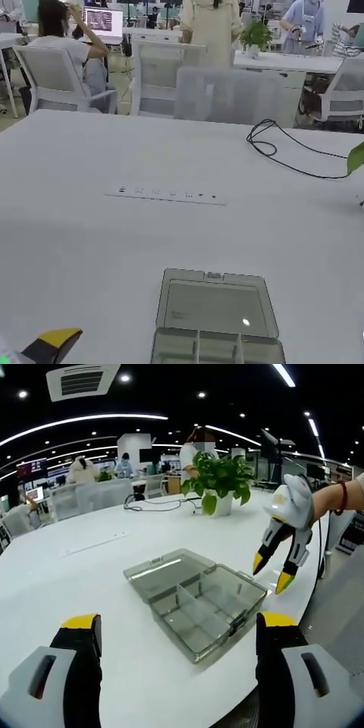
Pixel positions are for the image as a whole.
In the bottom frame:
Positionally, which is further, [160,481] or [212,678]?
[160,481]

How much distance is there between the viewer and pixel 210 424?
408.1 cm

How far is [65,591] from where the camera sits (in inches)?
11.39

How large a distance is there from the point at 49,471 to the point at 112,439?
2797 mm

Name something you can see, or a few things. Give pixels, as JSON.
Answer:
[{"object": "box", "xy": [197, 601]}]

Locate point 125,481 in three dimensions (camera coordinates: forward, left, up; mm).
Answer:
(1121, 438, 507)

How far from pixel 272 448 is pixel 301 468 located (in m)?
3.92

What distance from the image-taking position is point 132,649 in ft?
0.63

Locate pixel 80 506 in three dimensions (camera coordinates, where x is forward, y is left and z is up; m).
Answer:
(0.931, 0.712, 0.279)

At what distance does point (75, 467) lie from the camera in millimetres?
1674

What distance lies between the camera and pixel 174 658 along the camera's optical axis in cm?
18.3

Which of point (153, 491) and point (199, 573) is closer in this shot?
point (199, 573)

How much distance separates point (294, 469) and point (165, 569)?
6081 millimetres

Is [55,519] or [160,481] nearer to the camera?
[55,519]

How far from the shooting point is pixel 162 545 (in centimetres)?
49.4

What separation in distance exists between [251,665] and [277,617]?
0.14 m

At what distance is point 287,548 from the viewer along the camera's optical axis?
17.58 inches

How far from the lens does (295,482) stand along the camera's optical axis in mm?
169
